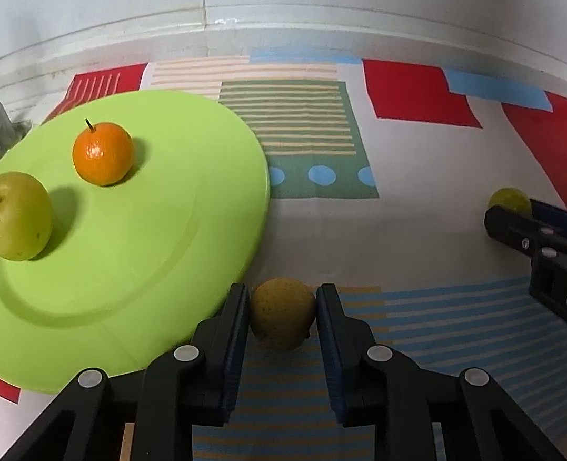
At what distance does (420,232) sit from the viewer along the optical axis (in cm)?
17.1

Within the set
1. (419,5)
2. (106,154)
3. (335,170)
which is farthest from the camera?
(419,5)

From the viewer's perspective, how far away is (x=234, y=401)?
8.0cm

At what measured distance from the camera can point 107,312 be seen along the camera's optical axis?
131mm

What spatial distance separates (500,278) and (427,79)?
0.204 meters

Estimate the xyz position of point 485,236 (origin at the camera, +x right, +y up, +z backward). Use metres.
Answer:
(0.123, -0.006, -0.170)

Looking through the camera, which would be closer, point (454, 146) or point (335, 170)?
point (335, 170)

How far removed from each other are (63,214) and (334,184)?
0.559 ft

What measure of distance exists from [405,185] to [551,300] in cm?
12.5

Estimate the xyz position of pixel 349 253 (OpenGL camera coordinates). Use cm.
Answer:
(3.4, -1.2, -16.3)

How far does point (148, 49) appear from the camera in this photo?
10.37 inches

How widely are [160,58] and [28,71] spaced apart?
179mm

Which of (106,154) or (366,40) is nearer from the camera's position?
(106,154)

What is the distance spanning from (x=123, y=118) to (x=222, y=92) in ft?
0.279

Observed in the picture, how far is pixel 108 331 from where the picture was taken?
0.122m

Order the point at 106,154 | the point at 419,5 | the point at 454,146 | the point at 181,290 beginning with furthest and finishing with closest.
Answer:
the point at 419,5 → the point at 454,146 → the point at 106,154 → the point at 181,290

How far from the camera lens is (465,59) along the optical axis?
0.880ft

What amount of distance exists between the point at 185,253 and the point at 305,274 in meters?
0.058

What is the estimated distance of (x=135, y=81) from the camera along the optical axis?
0.254m

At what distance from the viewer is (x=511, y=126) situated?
246mm

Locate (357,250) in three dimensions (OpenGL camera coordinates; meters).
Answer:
(0.038, -0.011, -0.164)

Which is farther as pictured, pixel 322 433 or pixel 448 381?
pixel 322 433

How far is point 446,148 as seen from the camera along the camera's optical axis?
219 mm
